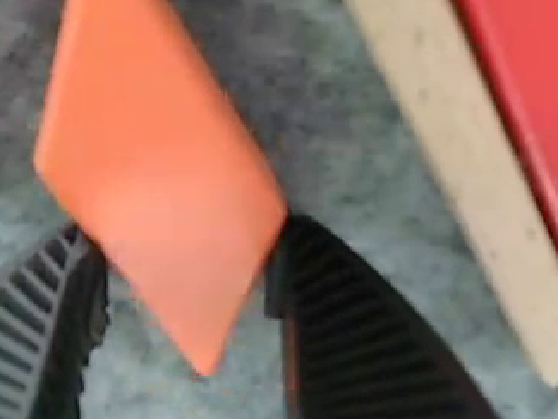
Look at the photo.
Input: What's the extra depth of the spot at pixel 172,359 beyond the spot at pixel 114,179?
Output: 3.6 cm
